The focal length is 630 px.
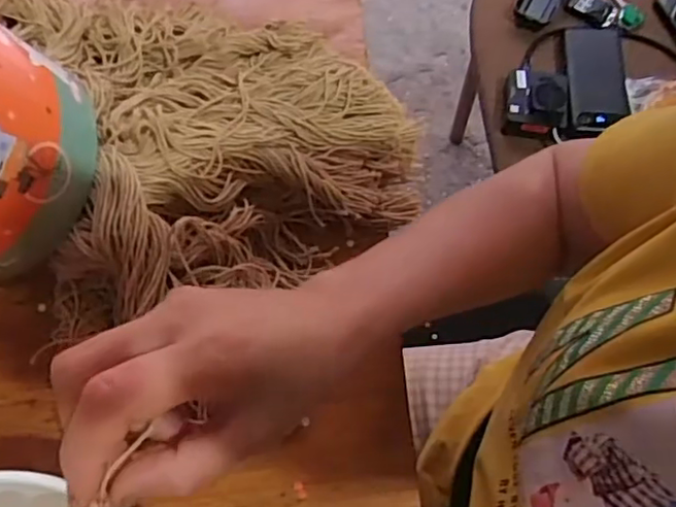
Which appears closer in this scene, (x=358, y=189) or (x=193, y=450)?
(x=193, y=450)

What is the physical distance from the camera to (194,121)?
38.3cm

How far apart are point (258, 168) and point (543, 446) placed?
0.219 meters

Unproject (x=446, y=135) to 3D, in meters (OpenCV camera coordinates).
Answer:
(0.213, -0.231, 1.232)

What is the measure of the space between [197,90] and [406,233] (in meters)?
0.168

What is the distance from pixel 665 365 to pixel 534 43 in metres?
0.664

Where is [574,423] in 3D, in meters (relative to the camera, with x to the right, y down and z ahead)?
(0.105, 0.076, 0.280)

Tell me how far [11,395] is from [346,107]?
10.76 inches

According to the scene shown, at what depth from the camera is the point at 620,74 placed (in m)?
0.800

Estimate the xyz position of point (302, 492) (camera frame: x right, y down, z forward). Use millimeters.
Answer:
(-21, 139, 365)

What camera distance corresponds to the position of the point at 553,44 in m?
0.817

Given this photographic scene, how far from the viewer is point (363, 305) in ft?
0.965

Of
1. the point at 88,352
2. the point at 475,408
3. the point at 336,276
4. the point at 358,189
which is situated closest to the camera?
the point at 88,352

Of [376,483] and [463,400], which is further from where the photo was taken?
[463,400]

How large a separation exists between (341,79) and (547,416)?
0.794ft

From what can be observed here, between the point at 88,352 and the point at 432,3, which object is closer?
the point at 88,352

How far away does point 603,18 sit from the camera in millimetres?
834

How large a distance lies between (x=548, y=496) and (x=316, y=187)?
0.212 metres

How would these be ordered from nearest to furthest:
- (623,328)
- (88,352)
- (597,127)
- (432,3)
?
(88,352)
(623,328)
(597,127)
(432,3)

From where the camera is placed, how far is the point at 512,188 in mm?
376

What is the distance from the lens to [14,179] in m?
0.295

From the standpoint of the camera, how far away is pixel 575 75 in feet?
2.612

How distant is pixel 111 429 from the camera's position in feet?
0.672
